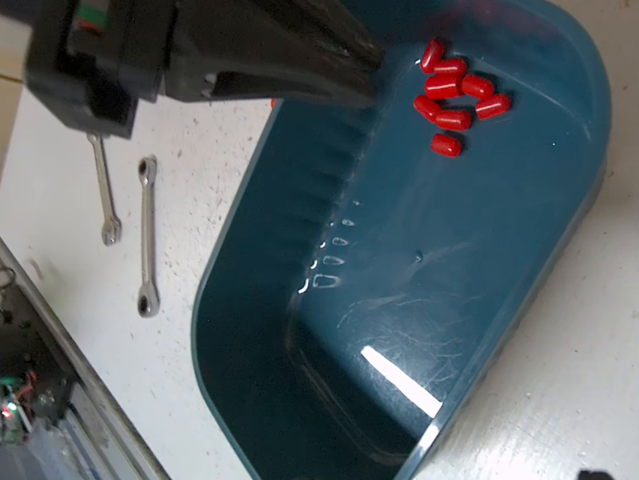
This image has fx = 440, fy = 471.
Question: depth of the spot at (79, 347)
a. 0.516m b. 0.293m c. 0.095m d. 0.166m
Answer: a. 0.516m

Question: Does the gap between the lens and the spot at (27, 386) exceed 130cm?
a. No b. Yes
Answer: a. No

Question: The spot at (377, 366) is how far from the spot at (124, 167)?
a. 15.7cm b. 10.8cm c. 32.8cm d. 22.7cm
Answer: c. 32.8cm

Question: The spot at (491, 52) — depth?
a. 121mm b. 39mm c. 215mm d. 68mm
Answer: c. 215mm

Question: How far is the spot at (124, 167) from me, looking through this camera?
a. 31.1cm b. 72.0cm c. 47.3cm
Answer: c. 47.3cm

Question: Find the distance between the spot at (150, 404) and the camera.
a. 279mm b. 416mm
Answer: b. 416mm

